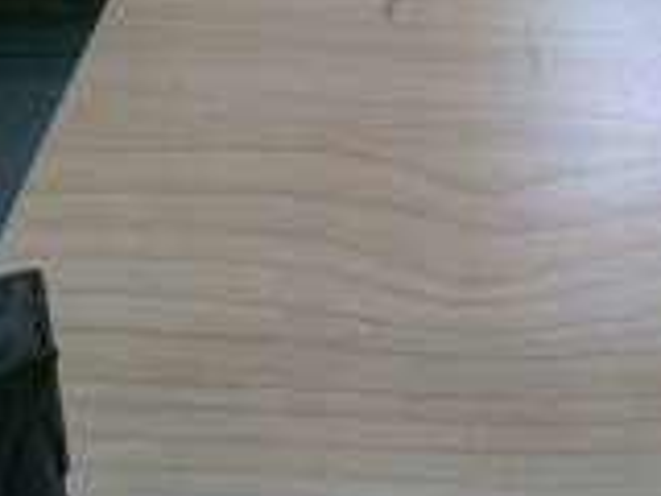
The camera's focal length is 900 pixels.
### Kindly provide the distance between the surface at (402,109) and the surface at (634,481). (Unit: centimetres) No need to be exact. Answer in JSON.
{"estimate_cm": 10}

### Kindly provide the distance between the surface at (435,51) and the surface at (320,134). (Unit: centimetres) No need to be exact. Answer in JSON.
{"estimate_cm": 4}

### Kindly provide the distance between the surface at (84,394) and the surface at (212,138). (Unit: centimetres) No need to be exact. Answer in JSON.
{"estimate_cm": 7}

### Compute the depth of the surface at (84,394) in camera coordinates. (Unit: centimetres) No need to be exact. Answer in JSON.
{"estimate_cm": 14}

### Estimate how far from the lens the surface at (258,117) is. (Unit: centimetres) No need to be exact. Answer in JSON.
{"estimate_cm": 19}

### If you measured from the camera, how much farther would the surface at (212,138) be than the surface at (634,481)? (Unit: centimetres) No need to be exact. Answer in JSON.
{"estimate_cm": 6}

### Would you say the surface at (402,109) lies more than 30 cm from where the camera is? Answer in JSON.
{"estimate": false}

